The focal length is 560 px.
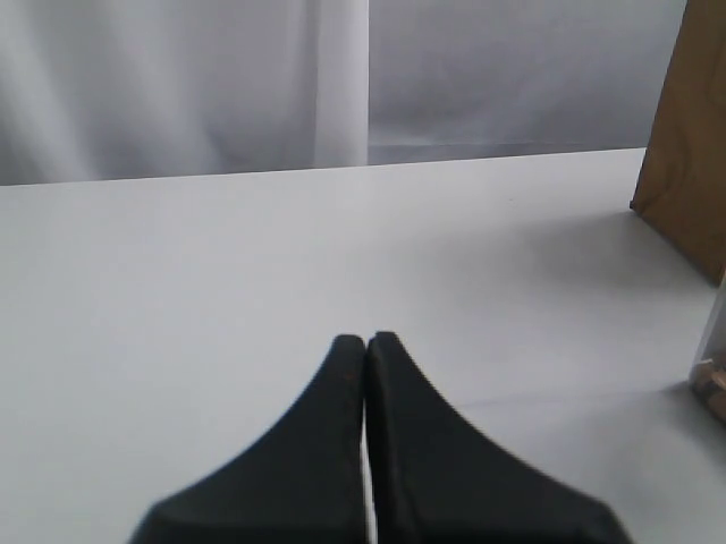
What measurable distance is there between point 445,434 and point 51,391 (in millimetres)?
371

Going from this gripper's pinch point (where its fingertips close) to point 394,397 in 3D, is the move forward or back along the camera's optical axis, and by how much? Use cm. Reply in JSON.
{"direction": "back", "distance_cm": 3.0}

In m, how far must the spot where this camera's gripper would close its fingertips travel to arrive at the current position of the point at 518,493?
0.061

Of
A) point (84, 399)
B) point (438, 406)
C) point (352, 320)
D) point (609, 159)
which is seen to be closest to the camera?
point (438, 406)

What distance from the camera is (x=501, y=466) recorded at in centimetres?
6.9

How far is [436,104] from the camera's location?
737 millimetres

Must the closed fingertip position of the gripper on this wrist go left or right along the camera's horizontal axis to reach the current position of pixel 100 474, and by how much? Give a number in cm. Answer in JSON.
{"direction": "left", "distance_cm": 14.8}

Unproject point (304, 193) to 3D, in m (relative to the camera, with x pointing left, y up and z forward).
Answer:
(0.060, 0.057, 0.589)

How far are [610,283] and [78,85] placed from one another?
0.589 meters

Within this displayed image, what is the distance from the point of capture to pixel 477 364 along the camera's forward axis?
0.377m

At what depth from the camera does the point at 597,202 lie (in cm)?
55.4

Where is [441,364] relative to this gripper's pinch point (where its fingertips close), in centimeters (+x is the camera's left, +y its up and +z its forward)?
(-5.3, -4.8, 25.9)

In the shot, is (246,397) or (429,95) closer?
(246,397)

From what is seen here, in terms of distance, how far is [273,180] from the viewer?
0.613 m

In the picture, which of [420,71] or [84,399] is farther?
[420,71]

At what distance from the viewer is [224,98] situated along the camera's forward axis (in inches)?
26.16

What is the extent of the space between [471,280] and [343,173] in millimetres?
226

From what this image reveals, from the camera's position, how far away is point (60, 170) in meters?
0.677

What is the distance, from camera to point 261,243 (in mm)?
514

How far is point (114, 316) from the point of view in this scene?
1.434 ft

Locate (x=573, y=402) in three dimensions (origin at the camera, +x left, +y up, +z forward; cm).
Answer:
(-13.2, -9.7, 34.9)

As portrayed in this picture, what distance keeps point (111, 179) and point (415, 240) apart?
397mm

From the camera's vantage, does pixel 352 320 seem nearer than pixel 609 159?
Yes

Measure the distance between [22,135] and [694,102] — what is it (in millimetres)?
677

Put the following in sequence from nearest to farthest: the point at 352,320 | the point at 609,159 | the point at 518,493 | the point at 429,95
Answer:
the point at 518,493 < the point at 352,320 < the point at 609,159 < the point at 429,95

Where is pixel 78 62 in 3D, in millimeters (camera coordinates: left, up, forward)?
(311, 203, 623)

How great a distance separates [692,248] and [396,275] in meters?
0.242
